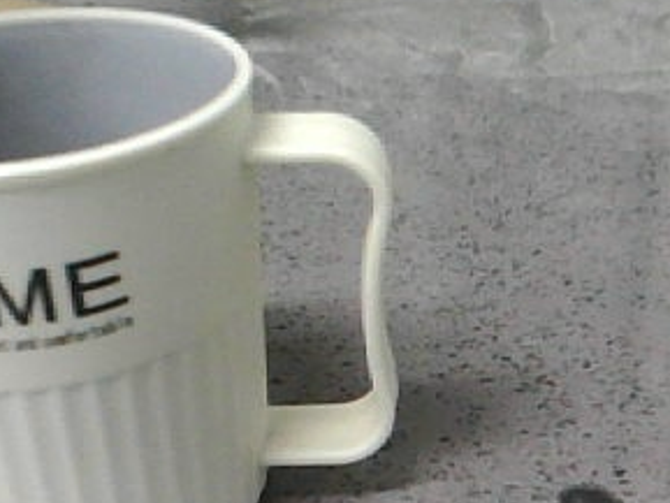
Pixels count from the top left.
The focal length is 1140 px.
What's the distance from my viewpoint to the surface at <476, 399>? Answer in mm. 281mm.
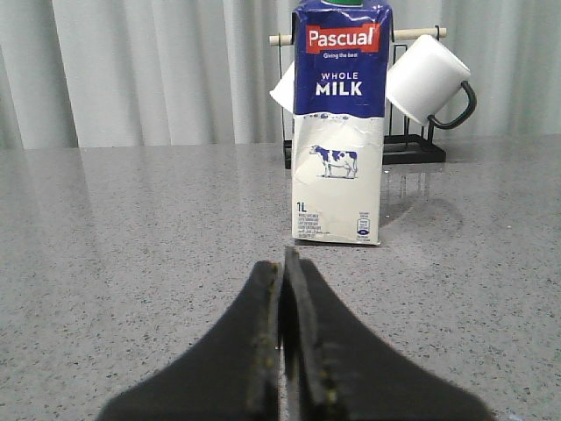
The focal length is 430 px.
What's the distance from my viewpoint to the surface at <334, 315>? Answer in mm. 86mm.
